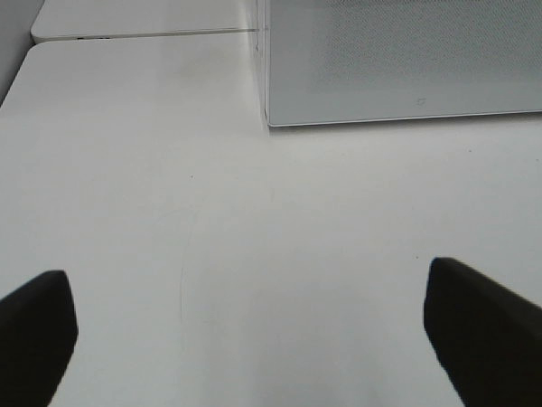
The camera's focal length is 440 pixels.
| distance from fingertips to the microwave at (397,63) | 0.427m |
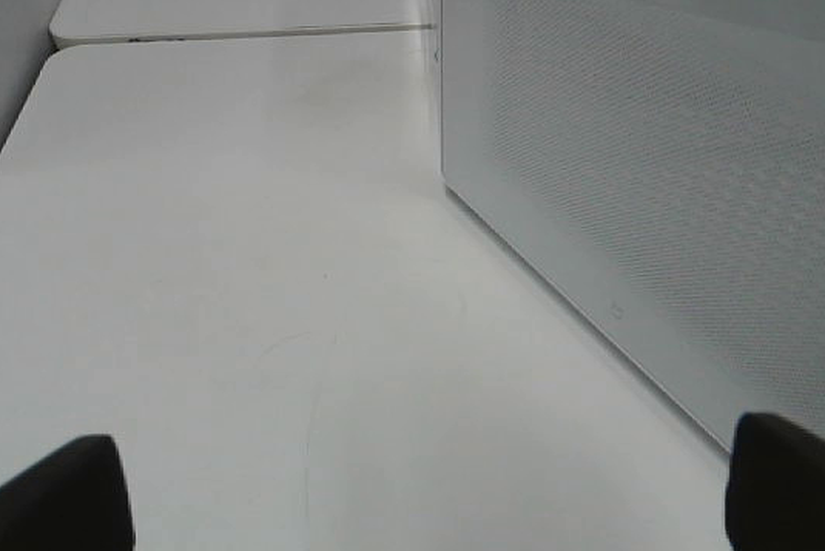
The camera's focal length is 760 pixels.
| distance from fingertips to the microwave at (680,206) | 0.270m |
